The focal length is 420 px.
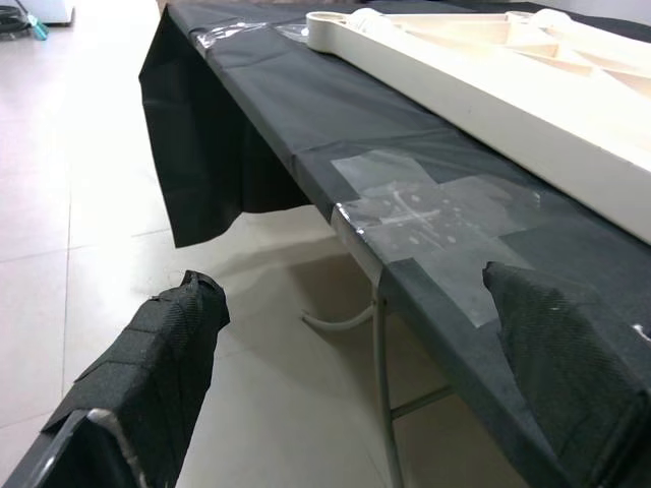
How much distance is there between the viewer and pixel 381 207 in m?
0.246

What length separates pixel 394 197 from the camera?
25.7 cm

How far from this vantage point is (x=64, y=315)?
100.4cm

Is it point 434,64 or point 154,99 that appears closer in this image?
point 434,64

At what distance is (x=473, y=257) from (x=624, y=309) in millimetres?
71

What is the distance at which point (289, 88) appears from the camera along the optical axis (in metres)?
0.396

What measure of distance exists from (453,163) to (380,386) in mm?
533

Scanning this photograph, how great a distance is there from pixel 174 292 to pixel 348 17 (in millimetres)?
525

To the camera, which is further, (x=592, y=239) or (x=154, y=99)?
(x=154, y=99)

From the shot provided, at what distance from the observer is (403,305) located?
0.653 ft

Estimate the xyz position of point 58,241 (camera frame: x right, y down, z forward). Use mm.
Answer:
(-802, -12, 1210)

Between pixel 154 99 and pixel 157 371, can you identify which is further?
pixel 154 99

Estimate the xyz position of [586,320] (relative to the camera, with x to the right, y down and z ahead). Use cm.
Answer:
(4.4, 1.3, 7.0)

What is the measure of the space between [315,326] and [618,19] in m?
0.921

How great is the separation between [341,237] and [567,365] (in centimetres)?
17.9

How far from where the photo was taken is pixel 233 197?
0.944 m

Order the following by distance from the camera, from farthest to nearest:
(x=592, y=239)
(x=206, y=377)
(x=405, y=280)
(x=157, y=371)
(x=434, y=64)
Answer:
(x=434, y=64)
(x=592, y=239)
(x=405, y=280)
(x=206, y=377)
(x=157, y=371)

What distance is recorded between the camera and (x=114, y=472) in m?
0.062

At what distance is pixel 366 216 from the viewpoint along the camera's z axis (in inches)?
9.40

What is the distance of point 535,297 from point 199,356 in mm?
70

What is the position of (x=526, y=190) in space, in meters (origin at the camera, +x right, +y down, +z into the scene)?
(0.131, -0.037, 0.276)

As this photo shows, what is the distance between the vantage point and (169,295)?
8.7cm

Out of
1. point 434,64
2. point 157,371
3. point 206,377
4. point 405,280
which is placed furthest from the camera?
point 434,64
